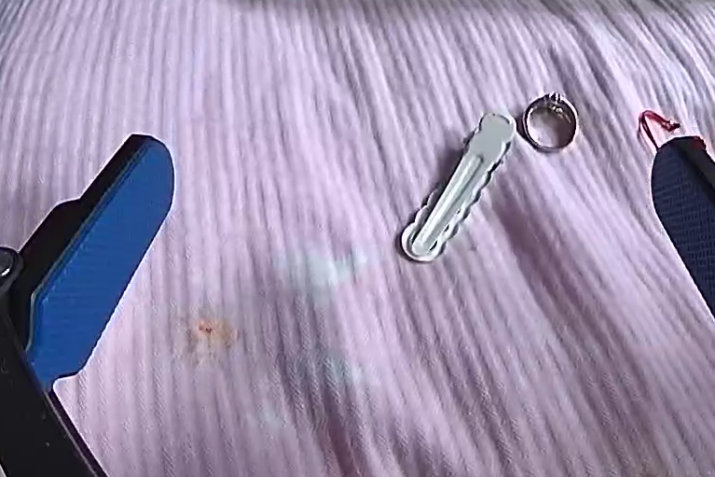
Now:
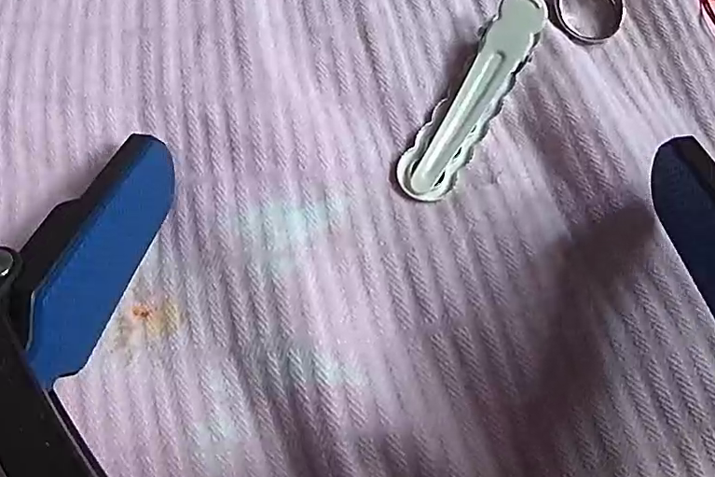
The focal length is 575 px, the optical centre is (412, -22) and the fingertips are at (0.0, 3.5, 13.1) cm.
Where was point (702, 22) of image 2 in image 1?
[640, 137]
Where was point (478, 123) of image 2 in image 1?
[462, 207]
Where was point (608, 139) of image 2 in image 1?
[559, 222]
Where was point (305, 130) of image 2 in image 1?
[335, 204]
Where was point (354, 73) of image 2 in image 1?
[370, 166]
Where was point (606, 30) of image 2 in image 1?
[562, 142]
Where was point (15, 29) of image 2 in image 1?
[103, 110]
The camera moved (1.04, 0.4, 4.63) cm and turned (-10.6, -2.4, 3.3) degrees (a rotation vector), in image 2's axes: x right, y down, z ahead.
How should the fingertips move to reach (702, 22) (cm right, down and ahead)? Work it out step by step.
Match in image 1: (640, 137)
Lens distortion: large, but it mostly cancels out here
With the camera's turn undone = (640, 137) rotated by (10.6, 2.4, -3.3) degrees = (666, 15)
Disparity in x = 666 − 702 = -36 px
Pixels from centre = 666 − 412 = 254 px
Depth = (focal length × move right − pixels from centre × move ahead) / disparity = (575 × 1.04 − 254 × 4.63) / (-36) = (598 − 1176.02) / (-36) = -578.02 / (-36) = 16.1 cm
Right of the camera ≈ 8.9 cm
Down from the camera ≈ 1.4 cm
From the fingertips = (right, down, depth) − fingertips = (8.9, 1.4, 16.1) − (0.0, 3.5, 13.1) = (8.9, -2.1, 3.0) cm
Between the fingers? no
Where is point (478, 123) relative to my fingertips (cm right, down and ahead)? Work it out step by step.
Match in image 1: (462, 207)
Lens distortion: too large to triangulate
Estimated depth ≈ 12.5 cm
Right of the camera ≈ 1.5 cm
Down from the camera ≈ 3.3 cm
From the fingertips = (right, down, depth) − fingertips = (1.5, 3.3, 12.5) − (0.0, 3.5, 13.1) = (1.5, -0.2, -0.6) cm
Between the fingers? yes
